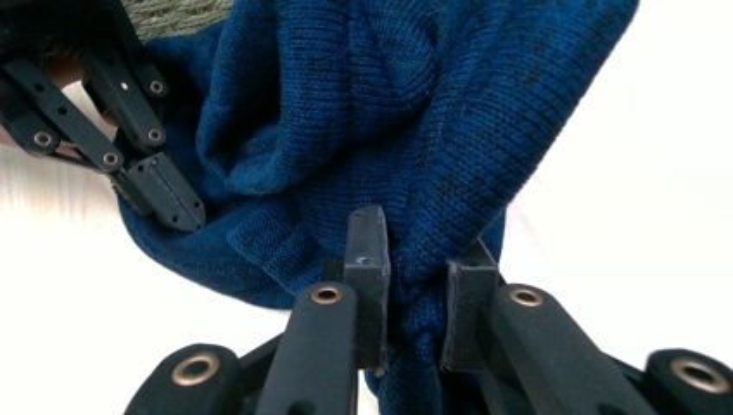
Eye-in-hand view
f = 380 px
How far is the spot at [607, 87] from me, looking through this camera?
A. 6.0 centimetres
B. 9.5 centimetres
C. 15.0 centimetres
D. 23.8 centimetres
D. 23.8 centimetres
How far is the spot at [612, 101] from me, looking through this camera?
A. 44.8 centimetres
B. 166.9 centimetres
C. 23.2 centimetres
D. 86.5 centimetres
C. 23.2 centimetres
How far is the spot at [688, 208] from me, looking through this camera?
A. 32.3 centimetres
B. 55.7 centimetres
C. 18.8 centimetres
C. 18.8 centimetres
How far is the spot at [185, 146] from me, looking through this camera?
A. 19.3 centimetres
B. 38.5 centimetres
A. 19.3 centimetres
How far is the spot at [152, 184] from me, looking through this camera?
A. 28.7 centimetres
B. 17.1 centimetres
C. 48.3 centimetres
B. 17.1 centimetres
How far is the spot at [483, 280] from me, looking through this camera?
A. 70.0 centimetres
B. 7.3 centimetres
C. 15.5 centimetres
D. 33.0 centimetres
B. 7.3 centimetres
